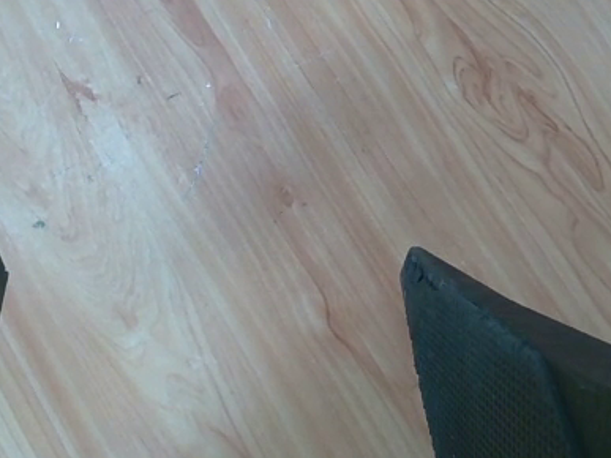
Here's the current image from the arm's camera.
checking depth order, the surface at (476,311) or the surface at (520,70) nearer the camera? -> the surface at (476,311)
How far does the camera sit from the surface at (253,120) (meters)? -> about 0.311 m
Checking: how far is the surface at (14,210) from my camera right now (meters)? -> about 0.310 m
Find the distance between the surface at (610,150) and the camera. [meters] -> about 0.307 m
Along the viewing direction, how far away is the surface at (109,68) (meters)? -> about 0.314 m
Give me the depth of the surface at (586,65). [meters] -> about 0.309 m
